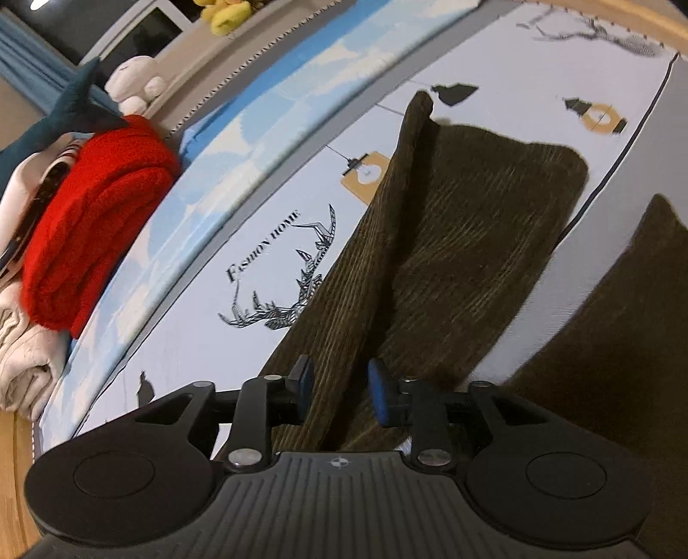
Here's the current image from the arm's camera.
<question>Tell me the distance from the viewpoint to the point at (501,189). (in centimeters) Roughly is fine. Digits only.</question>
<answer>24</answer>
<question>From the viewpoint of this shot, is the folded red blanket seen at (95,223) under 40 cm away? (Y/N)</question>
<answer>N</answer>
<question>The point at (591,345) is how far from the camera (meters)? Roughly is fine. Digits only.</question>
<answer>0.16</answer>
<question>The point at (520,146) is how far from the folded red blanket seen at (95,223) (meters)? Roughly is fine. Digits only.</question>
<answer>0.76</answer>
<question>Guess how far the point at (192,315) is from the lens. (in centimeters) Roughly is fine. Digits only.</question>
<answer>41</answer>
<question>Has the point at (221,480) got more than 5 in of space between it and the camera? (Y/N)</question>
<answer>N</answer>
